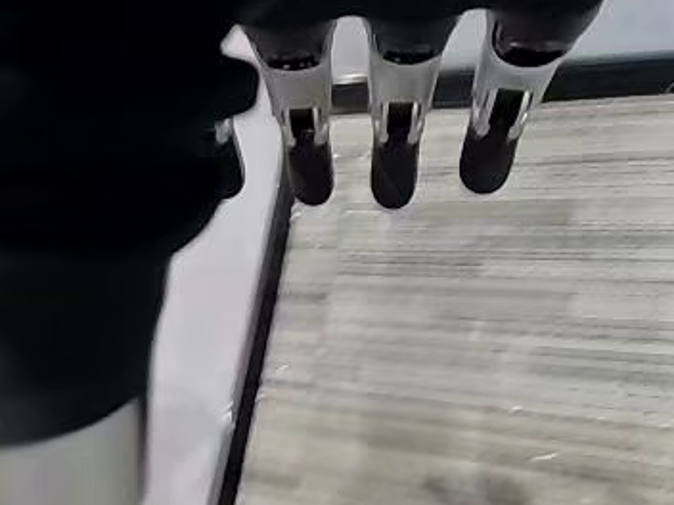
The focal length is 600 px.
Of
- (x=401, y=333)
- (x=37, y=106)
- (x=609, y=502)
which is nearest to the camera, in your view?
(x=37, y=106)

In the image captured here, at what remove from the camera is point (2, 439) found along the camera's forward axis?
6.4cm

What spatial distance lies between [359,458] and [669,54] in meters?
0.54

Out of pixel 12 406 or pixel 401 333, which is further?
pixel 401 333

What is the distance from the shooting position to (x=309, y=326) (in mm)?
783

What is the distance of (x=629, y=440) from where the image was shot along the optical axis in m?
0.60

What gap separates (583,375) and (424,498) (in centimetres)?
21.9

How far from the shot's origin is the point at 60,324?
0.200 feet

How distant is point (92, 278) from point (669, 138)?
0.80 metres

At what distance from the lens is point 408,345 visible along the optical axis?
0.72 m

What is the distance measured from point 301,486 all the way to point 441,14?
0.67 metres

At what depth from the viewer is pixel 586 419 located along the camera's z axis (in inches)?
24.46

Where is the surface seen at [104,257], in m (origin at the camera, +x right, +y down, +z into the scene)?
(-0.024, 0.001, 0.062)

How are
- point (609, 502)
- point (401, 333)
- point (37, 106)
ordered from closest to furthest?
point (37, 106) → point (609, 502) → point (401, 333)

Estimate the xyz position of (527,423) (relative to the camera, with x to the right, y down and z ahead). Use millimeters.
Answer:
(207, 186, 638)

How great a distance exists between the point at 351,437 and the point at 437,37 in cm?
61.9

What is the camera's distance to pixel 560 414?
63.2 cm

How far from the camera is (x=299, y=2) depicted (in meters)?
0.09

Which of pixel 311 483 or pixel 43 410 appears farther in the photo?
pixel 311 483

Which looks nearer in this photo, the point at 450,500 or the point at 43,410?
the point at 43,410

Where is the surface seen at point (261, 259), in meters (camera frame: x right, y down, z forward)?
(-0.092, 0.009, 0.739)

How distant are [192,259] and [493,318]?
34.8cm

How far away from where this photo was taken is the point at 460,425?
2.168 feet
